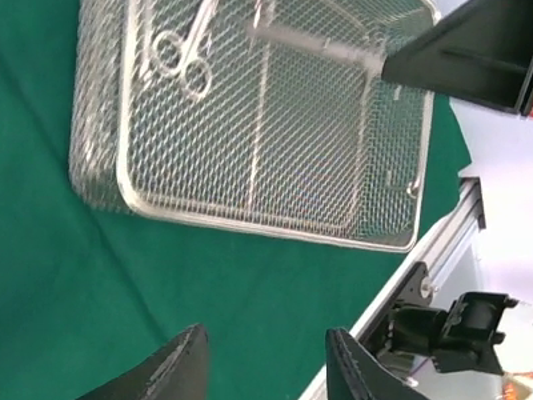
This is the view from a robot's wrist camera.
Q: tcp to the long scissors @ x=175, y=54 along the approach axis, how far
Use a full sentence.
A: Along the tool axis, the long scissors @ x=175, y=54 sits beyond the tool tip by 272 millimeters.
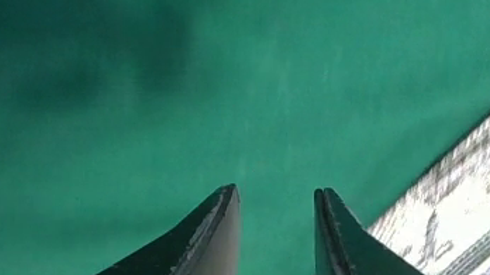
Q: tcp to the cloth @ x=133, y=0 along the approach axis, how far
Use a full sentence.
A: Along the tool axis, the cloth @ x=133, y=0 sits beyond the tool tip by 25 millimeters.
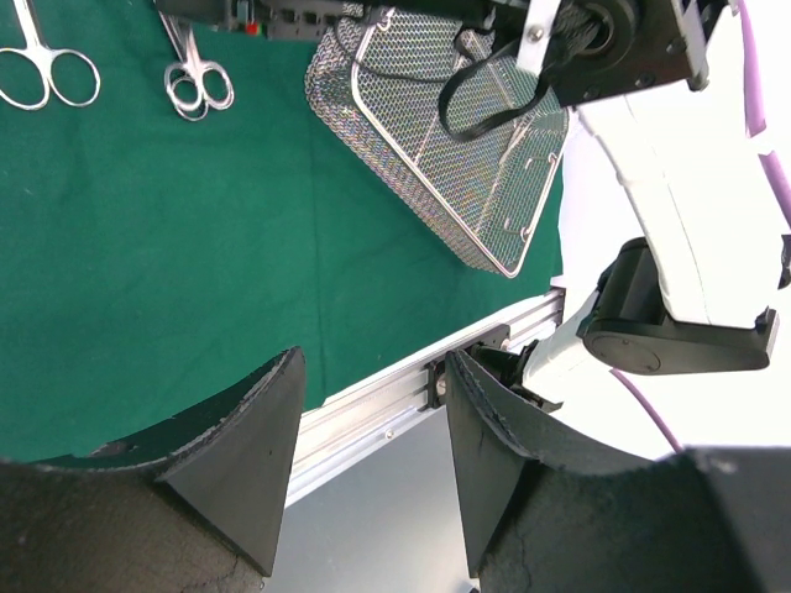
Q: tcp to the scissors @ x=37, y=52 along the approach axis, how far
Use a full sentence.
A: Along the tool axis, the scissors @ x=37, y=52 sits beyond the tool tip by 192 millimeters.
